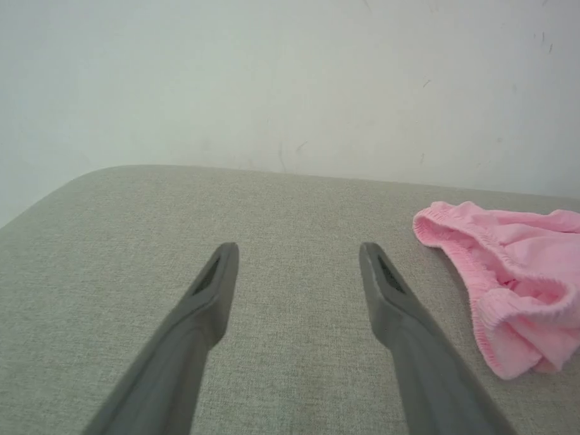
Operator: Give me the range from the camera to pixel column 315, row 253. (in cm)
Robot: approx. 28.0cm
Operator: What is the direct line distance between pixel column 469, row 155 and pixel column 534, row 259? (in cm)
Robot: approx. 39.2cm
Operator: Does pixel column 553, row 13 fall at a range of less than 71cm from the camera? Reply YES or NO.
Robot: YES
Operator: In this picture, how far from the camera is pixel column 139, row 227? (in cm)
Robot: approx. 32.0cm
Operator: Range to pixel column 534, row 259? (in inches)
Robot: approx. 8.9in
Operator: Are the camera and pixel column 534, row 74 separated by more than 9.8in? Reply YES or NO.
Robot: YES
